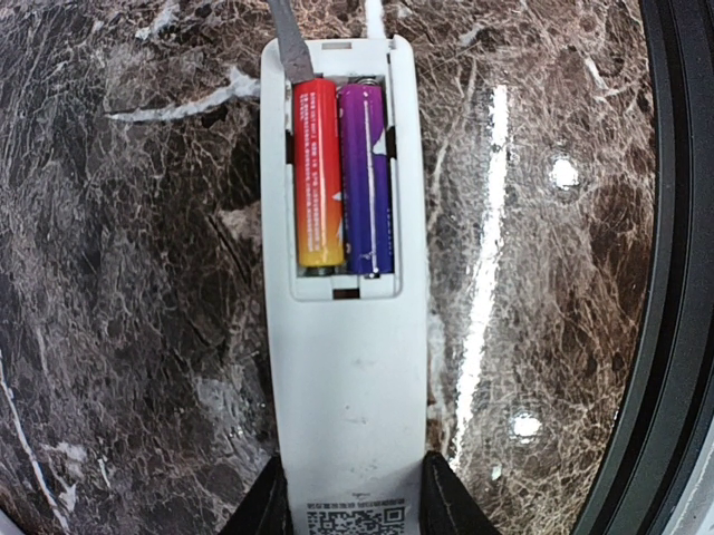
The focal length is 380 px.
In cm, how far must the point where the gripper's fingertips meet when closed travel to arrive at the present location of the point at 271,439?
2.8

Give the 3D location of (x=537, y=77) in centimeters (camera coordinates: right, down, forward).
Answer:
(5.7, -5.7, 9.5)

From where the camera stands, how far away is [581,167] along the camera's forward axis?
9.6cm

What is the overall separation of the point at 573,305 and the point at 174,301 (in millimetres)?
117

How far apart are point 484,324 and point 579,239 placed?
0.126ft

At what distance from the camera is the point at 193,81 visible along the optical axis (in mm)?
100

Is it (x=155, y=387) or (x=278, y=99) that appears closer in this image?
(x=278, y=99)

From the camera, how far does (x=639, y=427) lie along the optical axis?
0.10 m

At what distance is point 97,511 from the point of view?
0.367 feet

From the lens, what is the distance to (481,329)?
101 mm

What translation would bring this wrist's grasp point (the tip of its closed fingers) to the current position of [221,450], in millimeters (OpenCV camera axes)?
(-42, 3, 14)

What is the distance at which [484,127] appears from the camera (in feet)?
0.32

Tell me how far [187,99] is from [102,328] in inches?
3.03

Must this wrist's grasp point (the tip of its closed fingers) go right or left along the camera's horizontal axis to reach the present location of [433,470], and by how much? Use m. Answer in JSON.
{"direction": "right", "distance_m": 0.018}

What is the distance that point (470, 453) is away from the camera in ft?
0.34

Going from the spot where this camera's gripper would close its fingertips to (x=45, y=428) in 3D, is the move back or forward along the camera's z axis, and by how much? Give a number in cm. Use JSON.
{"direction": "forward", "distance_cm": 1.8}

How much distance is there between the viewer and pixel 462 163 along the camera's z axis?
9.8 cm

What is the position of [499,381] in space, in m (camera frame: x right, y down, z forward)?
(0.044, 0.033, 0.101)

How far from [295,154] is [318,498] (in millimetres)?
83

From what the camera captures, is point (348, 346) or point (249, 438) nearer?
point (348, 346)

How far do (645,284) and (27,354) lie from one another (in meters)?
0.22

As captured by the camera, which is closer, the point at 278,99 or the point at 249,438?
the point at 278,99

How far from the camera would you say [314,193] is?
8.1cm

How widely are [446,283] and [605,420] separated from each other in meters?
0.07

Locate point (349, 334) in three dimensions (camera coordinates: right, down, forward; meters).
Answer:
(0.001, 0.014, 0.082)
